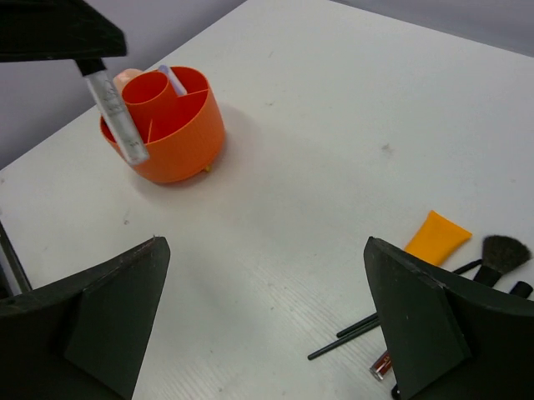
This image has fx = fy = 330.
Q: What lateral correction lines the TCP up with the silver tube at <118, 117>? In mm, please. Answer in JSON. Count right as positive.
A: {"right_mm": -88}
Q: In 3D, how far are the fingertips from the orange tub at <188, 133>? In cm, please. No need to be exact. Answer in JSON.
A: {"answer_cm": 27}
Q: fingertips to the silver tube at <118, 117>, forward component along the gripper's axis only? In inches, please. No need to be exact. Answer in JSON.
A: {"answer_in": 3}
